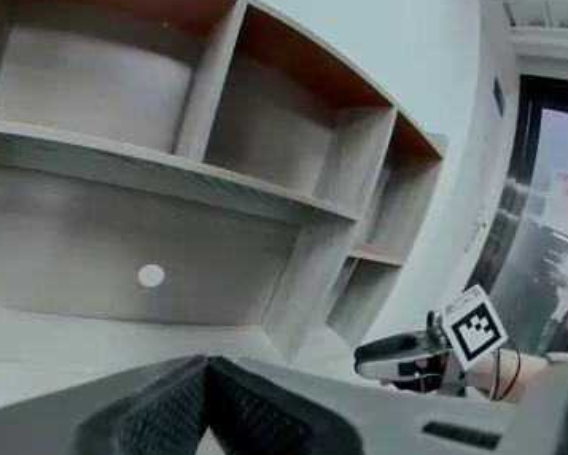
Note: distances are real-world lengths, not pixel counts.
est. distance point [268, 174] to point [64, 96] ... 37 centimetres
nearest to cam (point [21, 322]|point [260, 271]) ... point [21, 322]
range to point [64, 96] ... 23 centimetres
Euclidean distance point [21, 322] to point [260, 271] ... 50 centimetres
d(point [78, 153], point [381, 268]) ... 72 centimetres
